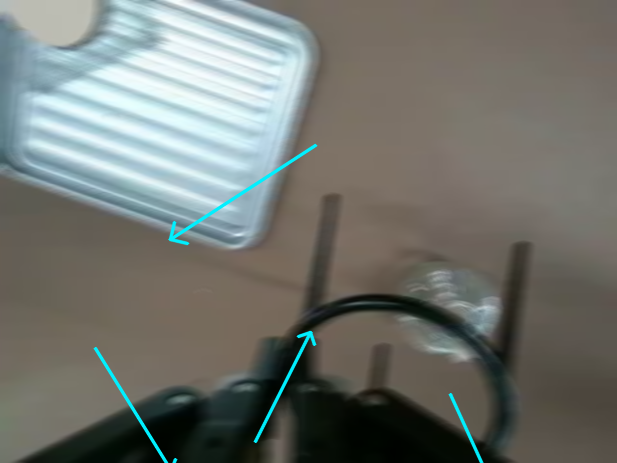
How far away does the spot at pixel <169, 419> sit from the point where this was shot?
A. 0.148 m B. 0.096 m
B
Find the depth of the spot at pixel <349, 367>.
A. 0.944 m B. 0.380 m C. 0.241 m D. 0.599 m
B
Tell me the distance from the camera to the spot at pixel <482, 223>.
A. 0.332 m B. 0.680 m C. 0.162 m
A
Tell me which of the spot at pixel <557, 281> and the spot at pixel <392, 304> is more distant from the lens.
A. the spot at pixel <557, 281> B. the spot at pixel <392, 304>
A
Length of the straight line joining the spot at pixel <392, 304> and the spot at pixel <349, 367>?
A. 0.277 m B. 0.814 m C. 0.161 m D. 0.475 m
A
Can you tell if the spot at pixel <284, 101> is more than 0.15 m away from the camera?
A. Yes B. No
A
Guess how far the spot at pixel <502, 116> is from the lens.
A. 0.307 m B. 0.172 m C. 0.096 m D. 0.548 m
A
